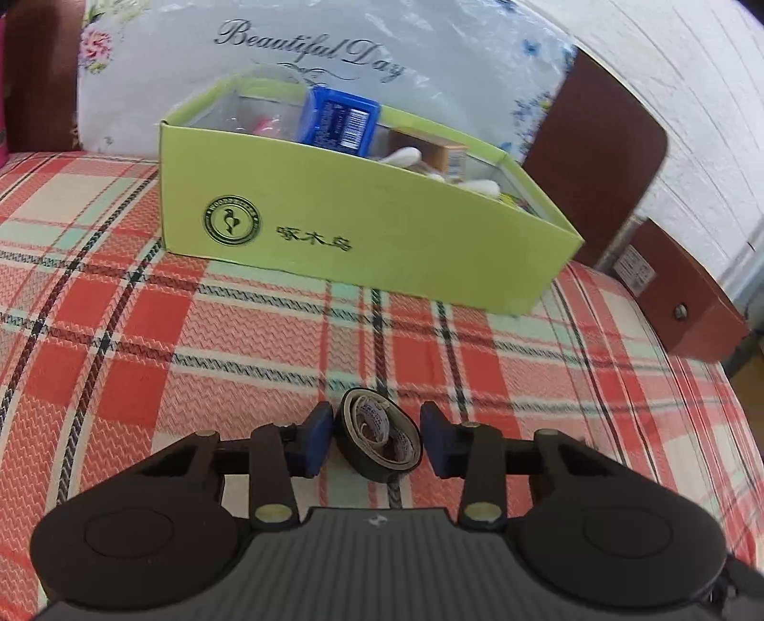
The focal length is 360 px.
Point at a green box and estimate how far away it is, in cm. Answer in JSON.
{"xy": [245, 199], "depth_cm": 18.0}
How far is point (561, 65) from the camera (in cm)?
25.4
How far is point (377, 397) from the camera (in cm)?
16.0
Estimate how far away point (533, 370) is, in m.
0.25
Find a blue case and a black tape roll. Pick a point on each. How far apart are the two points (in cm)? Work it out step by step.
Blue case: at (338, 122), depth ~ 23.9 cm
Black tape roll: at (372, 460), depth ~ 13.7 cm
Offset across the image ~ 21.1 cm
Depth offset = 23.9 - 13.7 = 10.2 cm
Total distance = sqrt(offset across the image**2 + depth offset**2) = sqrt(21.1**2 + 10.2**2) = 23.4 cm
